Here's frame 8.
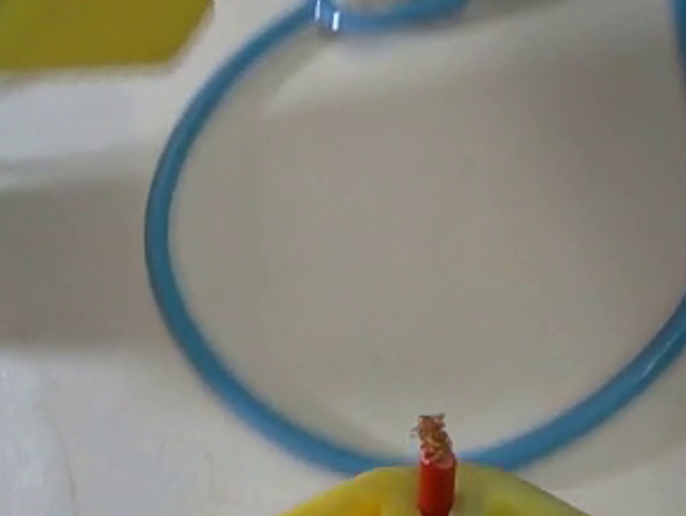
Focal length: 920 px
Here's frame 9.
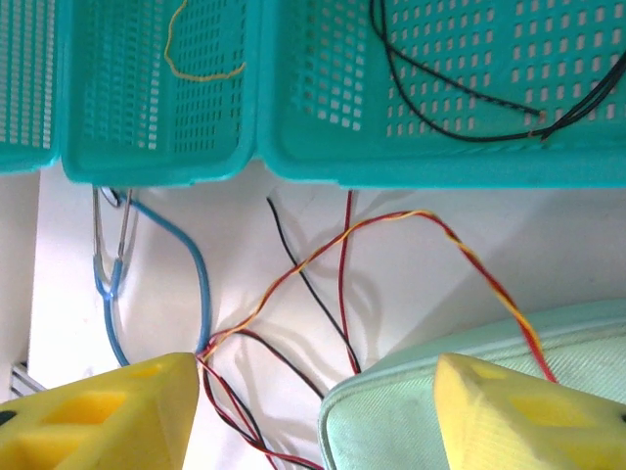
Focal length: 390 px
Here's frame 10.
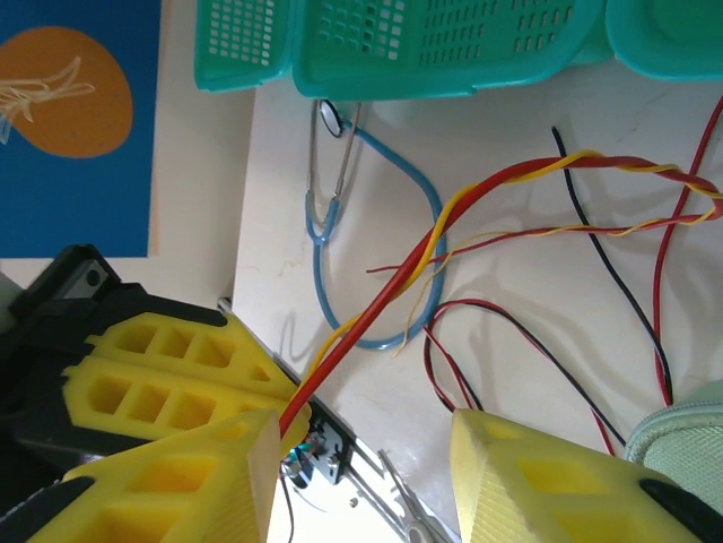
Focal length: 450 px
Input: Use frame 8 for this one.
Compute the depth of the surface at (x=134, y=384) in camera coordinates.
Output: The surface at (x=134, y=384) sits about 13.2 inches away.
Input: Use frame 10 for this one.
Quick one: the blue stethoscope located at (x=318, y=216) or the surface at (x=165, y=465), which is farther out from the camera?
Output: Probably the blue stethoscope located at (x=318, y=216).
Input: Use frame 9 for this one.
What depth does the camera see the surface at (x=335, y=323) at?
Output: It's roughly 13.0 inches from the lens.
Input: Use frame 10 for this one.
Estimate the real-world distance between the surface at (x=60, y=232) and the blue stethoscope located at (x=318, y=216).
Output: Approximately 15.1 inches.
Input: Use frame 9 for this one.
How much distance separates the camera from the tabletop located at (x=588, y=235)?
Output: Depth: 9.5 inches.
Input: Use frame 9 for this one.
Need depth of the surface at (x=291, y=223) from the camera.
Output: Close to 14.4 inches.
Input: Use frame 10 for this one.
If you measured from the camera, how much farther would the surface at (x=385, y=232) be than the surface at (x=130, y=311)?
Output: 12.2 inches behind.
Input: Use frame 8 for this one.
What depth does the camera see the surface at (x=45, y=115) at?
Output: About 15.8 inches.
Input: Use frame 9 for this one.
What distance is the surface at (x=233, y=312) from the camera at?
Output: Approximately 15.9 inches.
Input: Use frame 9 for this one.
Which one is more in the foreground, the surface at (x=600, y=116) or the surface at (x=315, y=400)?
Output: The surface at (x=600, y=116) is in front.
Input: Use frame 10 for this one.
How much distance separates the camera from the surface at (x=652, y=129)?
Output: 10.2 inches, roughly.
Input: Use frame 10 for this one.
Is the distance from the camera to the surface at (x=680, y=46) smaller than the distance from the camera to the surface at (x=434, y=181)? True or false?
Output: true
